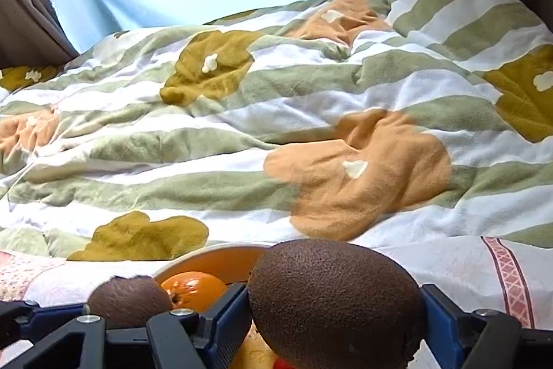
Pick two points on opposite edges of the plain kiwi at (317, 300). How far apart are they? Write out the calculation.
Real size ≈ 5.5 cm
Edge pixels: (253, 268), (416, 350)
Size in the image = √((416 - 253)² + (350 - 268)²) = 182 px
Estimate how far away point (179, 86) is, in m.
0.894
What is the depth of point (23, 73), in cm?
121.8
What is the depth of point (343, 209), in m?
0.581
